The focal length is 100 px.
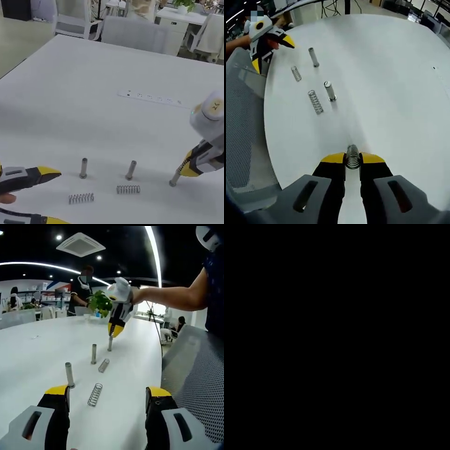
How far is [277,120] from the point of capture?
0.20 m

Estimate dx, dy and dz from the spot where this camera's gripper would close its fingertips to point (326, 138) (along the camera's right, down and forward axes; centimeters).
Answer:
(-4.0, -1.0, 5.4)

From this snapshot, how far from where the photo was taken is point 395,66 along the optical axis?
214 mm

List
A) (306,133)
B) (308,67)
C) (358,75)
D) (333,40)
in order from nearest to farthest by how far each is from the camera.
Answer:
(306,133) < (358,75) < (308,67) < (333,40)

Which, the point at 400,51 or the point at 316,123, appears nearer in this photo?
the point at 316,123

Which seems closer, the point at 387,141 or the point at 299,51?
the point at 387,141

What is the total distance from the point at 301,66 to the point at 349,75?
139mm

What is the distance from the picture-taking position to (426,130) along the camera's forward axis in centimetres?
15.7

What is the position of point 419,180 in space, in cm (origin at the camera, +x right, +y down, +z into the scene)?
(18.0, 16.0, 12.3)

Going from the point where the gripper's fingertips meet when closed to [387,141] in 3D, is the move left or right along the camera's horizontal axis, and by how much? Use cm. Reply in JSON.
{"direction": "right", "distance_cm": 7.5}

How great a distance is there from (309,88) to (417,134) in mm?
263

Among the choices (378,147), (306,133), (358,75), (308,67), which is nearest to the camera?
(378,147)

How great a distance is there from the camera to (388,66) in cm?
21.5

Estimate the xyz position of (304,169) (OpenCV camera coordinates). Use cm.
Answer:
(-7.0, 11.3, 16.6)

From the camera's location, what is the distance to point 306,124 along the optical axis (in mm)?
192

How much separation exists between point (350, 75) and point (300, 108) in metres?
0.13

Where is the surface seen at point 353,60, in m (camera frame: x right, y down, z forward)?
(0.037, -0.136, 0.230)

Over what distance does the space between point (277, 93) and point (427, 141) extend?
38.9cm

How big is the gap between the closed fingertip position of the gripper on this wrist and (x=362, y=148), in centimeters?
4.9

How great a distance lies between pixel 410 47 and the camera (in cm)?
24.1

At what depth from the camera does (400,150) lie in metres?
0.15

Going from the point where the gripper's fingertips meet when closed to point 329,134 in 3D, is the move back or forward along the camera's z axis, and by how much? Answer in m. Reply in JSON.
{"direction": "forward", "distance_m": 0.056}

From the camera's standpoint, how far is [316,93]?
21.0cm

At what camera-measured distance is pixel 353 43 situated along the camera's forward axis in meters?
0.25

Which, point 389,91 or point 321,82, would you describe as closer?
point 389,91

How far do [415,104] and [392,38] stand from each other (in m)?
0.28

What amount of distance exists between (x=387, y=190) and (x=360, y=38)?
378mm
